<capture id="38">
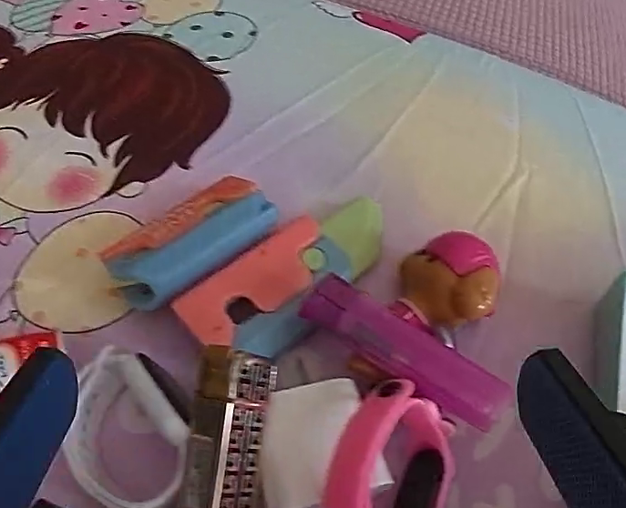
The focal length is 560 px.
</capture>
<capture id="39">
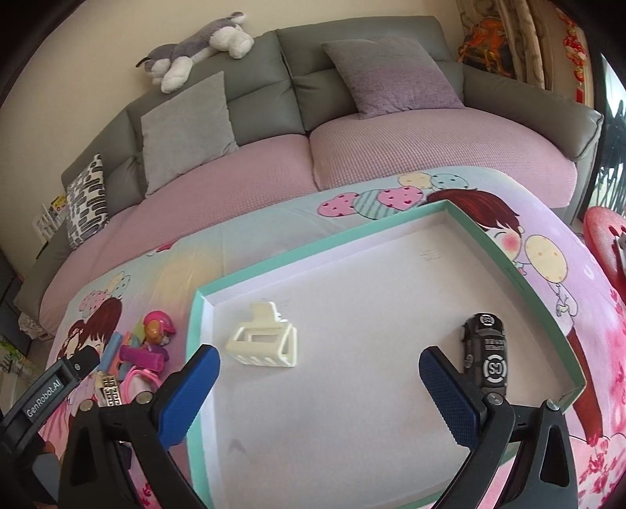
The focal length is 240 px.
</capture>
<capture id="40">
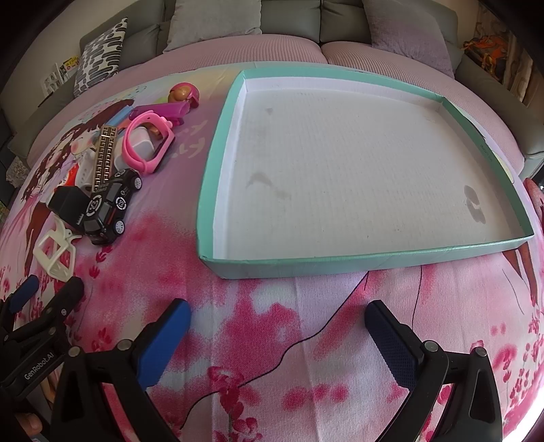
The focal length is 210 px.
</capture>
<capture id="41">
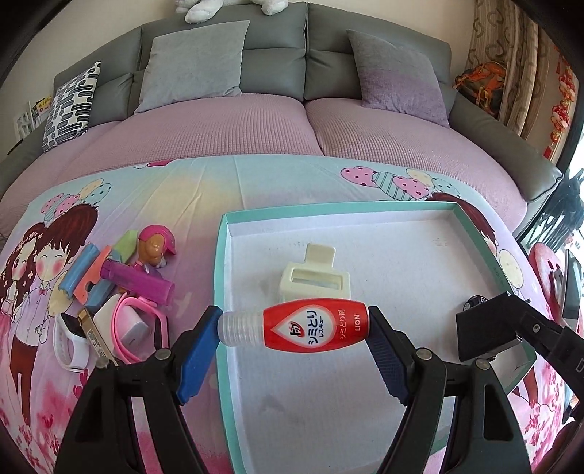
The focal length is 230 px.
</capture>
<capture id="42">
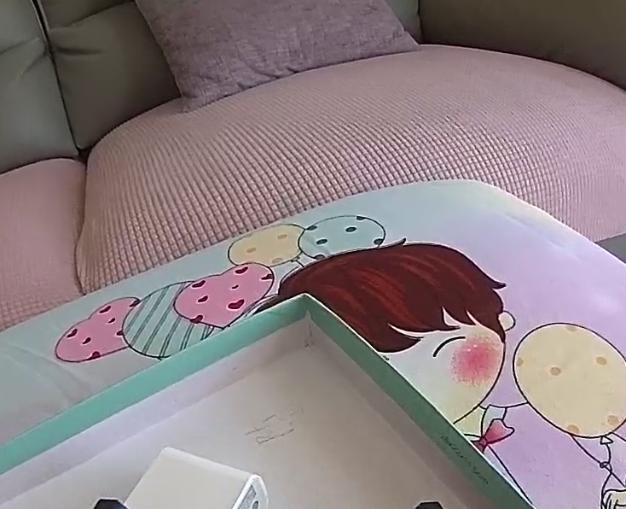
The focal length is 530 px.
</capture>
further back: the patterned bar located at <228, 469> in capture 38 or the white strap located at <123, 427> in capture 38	white strap
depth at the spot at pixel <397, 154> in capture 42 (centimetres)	49.6
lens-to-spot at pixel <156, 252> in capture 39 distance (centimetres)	38.9
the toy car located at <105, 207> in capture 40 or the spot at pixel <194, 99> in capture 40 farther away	spot at pixel <194, 99> in capture 40
